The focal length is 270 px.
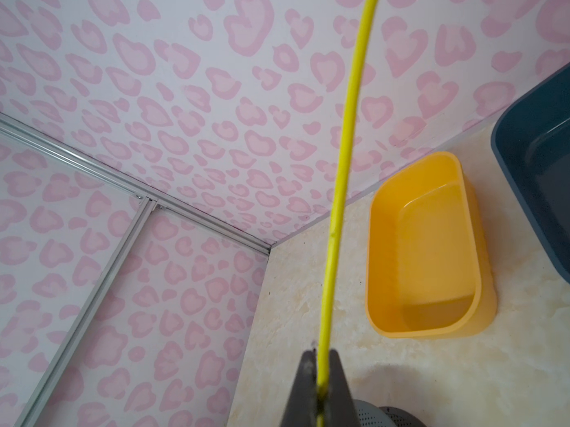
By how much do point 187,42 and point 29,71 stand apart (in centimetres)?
38.4

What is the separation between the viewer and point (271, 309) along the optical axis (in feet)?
2.504

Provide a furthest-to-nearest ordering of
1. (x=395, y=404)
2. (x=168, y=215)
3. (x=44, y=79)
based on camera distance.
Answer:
1. (x=168, y=215)
2. (x=44, y=79)
3. (x=395, y=404)

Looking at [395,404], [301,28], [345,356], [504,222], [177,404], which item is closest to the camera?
[504,222]

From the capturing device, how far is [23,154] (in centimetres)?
76.9

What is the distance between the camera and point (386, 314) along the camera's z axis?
0.384 m

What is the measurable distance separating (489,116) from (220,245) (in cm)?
80.7

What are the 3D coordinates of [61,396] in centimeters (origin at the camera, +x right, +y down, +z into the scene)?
(-48.0, 37.2, 66.3)

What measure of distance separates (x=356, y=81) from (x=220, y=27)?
18.20 inches

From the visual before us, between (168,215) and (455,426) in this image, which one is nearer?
(455,426)

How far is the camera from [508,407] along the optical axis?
249 millimetres

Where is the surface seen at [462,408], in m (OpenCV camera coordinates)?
(0.198, 0.204, 0.284)

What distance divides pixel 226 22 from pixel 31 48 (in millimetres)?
417

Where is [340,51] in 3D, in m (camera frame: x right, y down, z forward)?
(0.089, -0.237, 0.417)

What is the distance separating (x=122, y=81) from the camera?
58.8 centimetres

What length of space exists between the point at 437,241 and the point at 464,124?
0.214 metres

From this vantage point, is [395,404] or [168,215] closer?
[395,404]

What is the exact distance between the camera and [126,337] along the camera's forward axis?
0.753 m

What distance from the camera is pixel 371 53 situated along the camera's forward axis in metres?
0.405

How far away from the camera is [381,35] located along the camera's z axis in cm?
38.2

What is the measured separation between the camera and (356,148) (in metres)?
0.555

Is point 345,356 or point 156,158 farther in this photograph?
point 156,158

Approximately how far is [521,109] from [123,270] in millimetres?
909
